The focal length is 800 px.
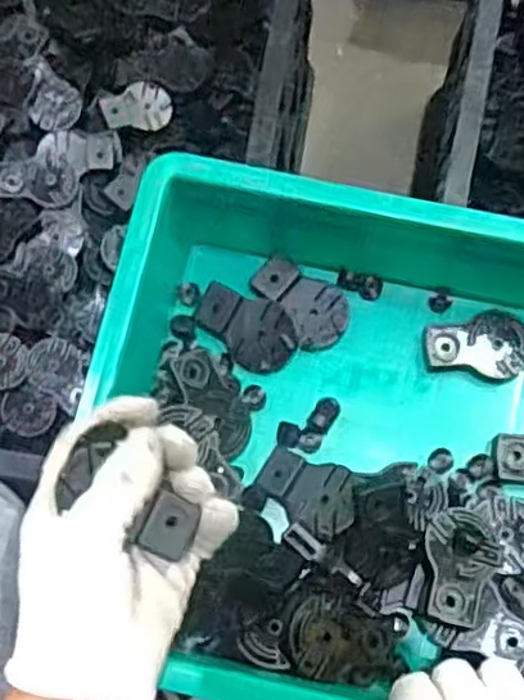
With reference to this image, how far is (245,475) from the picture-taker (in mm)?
457

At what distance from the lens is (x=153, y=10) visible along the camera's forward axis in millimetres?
727

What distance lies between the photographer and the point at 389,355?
473mm

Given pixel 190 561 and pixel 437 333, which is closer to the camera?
pixel 190 561

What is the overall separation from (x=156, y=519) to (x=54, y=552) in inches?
1.77

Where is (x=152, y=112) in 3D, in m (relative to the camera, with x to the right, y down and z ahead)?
(-0.092, -0.198, 0.693)

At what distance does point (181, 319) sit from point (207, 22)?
1.220ft

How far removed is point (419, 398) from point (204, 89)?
384mm

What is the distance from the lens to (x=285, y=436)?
1.502 feet

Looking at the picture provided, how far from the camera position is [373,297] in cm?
48.6

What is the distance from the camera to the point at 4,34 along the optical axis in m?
0.69

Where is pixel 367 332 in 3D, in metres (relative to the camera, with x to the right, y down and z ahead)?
(0.063, -0.010, 0.477)

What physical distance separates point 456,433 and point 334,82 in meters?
0.55

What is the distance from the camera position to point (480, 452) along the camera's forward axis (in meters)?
0.45

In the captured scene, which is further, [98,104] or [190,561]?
[98,104]

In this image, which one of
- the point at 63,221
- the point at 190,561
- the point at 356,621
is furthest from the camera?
the point at 63,221

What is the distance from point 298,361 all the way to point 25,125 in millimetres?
335

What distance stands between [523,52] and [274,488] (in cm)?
45.5

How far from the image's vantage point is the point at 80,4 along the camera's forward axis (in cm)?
71.3

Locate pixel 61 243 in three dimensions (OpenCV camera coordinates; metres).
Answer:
(-0.157, -0.083, 0.641)

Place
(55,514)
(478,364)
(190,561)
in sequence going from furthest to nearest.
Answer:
(478,364) > (190,561) > (55,514)

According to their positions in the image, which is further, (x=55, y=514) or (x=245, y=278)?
(x=245, y=278)

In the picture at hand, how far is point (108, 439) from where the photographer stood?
1.161ft
